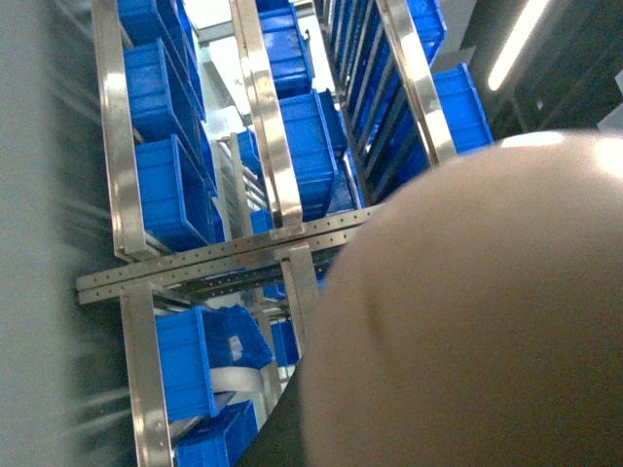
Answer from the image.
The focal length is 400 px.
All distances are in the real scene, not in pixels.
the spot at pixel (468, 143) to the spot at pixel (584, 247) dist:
1436 mm
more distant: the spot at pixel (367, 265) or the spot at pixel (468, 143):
the spot at pixel (468, 143)
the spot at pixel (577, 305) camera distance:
50 mm
